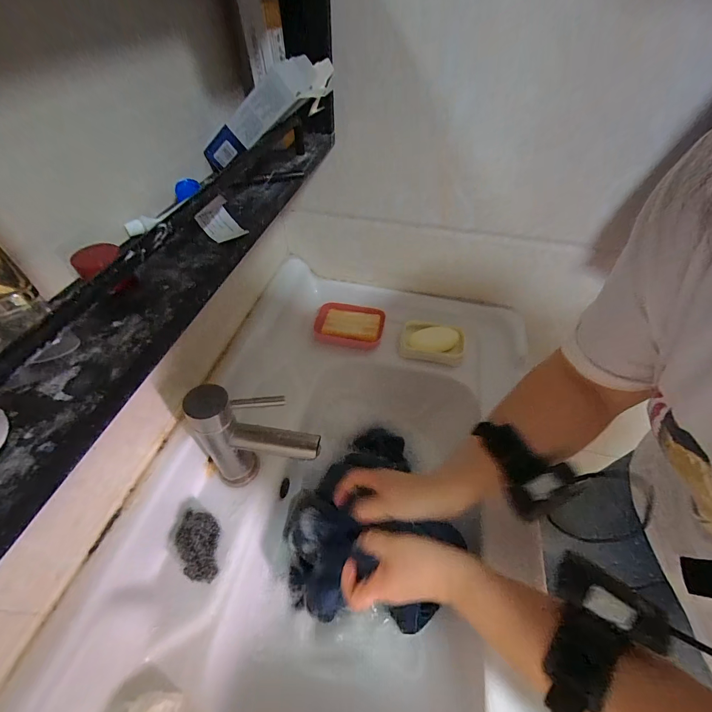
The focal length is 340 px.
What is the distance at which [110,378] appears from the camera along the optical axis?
20.3 centimetres

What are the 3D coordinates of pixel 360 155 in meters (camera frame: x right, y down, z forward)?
(0.007, -0.303, 0.507)

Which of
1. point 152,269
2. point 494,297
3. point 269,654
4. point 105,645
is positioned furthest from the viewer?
point 494,297

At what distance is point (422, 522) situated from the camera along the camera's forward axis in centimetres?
36.1

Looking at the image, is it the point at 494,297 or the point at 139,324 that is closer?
the point at 139,324

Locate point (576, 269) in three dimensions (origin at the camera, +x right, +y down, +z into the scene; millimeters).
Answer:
(372, -147, 568)

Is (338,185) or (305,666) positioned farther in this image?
(338,185)

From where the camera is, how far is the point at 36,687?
282mm

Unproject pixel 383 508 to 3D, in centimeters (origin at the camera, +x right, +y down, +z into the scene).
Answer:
(3.1, 17.0, 37.6)

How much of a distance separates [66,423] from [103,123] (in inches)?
11.69

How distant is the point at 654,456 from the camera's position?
46.3 centimetres

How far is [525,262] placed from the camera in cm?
58.3

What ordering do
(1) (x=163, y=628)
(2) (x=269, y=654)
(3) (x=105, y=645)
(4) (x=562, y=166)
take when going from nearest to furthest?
(3) (x=105, y=645)
(1) (x=163, y=628)
(2) (x=269, y=654)
(4) (x=562, y=166)

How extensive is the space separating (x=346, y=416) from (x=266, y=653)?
1.126ft

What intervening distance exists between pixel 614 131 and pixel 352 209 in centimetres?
37.6

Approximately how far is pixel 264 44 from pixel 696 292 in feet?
1.532

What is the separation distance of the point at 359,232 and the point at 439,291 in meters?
0.195

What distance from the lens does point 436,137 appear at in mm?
463

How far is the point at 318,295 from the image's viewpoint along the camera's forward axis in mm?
678

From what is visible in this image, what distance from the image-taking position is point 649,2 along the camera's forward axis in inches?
13.44

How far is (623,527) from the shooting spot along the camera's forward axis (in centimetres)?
47.6

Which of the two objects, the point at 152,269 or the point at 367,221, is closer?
the point at 152,269

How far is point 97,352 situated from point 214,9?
1.261 feet
